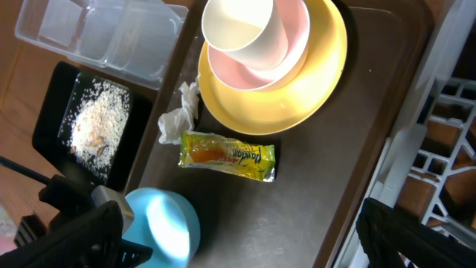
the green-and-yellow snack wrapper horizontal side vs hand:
left
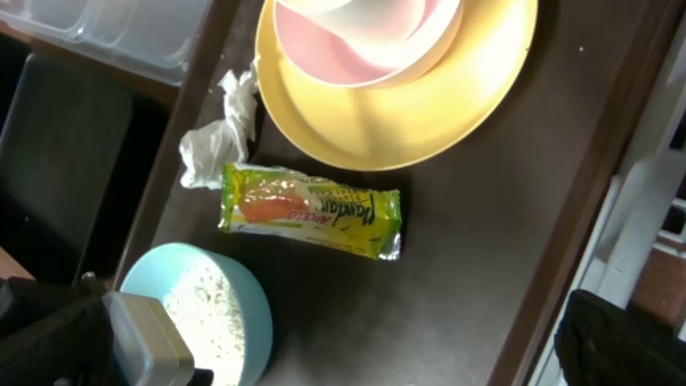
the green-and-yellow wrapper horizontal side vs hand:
left
